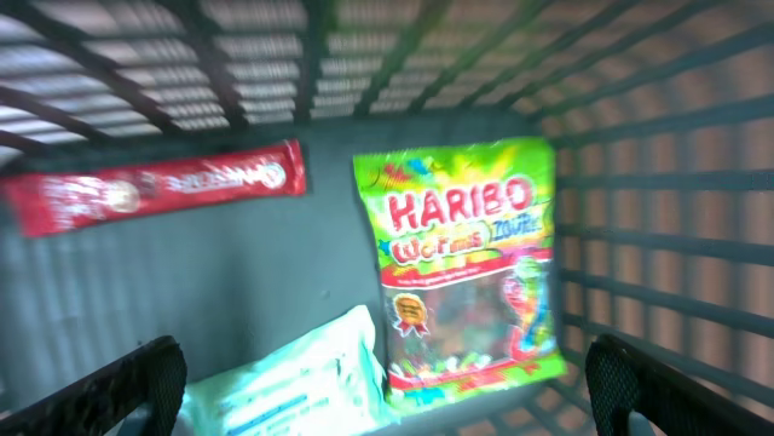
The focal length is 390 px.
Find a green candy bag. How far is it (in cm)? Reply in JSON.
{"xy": [466, 267], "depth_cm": 26.3}
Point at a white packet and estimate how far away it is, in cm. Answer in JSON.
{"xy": [302, 376], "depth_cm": 24.8}
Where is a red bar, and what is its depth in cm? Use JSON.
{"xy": [159, 188], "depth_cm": 22.4}
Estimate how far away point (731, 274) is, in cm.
19.4
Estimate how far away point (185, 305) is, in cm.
24.1
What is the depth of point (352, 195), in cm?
26.2
